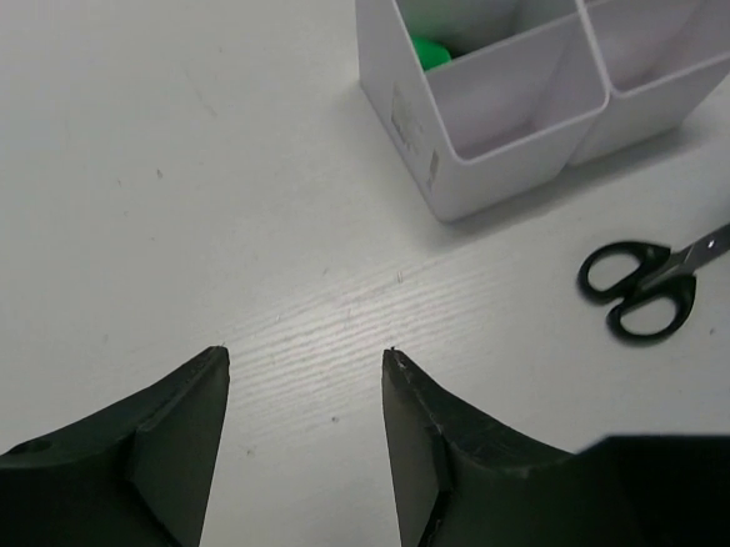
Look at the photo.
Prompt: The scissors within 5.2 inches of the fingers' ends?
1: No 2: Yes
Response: 1: No

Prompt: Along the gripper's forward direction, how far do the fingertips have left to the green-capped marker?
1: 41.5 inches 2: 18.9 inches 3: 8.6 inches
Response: 3: 8.6 inches

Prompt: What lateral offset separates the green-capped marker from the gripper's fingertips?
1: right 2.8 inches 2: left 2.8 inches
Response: 1: right 2.8 inches

